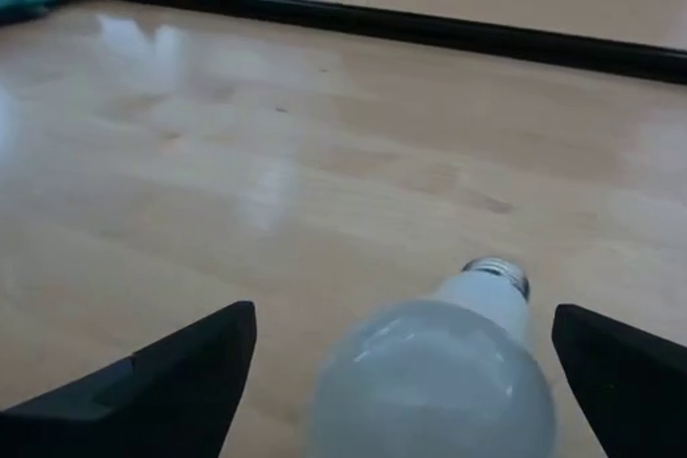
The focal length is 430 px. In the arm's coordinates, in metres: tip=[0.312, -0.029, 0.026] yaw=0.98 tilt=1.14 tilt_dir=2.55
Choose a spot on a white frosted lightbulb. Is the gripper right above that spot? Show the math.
White frosted lightbulb: at (432, 387)
Where the gripper would land: (400, 396)
Error right in the image ≈ 0.003 m
Error up in the image ≈ -0.024 m (measured in the arm's xy plane; from this camera angle, the point appears above the landing spot)
Image right, in the arm's axes = (cos(yaw), sin(yaw)) = (cos(0.98), sin(0.98)) = (0.557, 0.830)
Image up, in the arm's axes = (-sin(yaw), cos(yaw)) = (-0.830, 0.557)
Move = error right × image right + error up × image up = 0.003 × (0.557, 0.830) + (-0.024) × (-0.830, 0.557) = (0.022, -0.011) m
Target = tip + move = (0.312, -0.029) + (0.022, -0.011) = (0.334, -0.040) m
Distance to move = √(0.022² + (-0.011)²) = 0.025 m
Lined up (within 0.02 m)? 0.025 ≥ 0.02, so no
